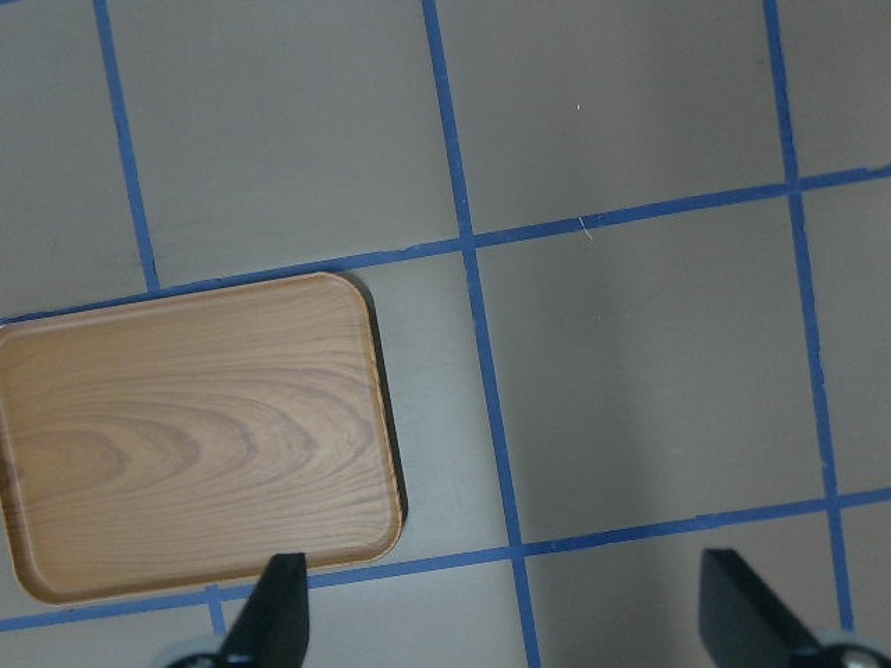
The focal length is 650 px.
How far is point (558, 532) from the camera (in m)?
0.498
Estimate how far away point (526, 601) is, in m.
0.503
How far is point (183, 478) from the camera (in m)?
0.503
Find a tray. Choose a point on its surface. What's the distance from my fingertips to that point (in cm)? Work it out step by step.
Where the fingertips would meet: at (499, 567), depth ~ 16.0 cm
Tray: at (190, 437), depth ~ 50.1 cm
Ahead = object depth - fingertip depth = 50.1 - 16.0 = 34.1 cm
Right of the fingertips ~ -21.4 cm
Down from the fingertips ~ 2.1 cm
Total distance = sqrt(ahead**2 + right**2 + down**2) = sqrt(34.1**2 + (-21.4)**2 + 2.1**2) = 40.3 cm
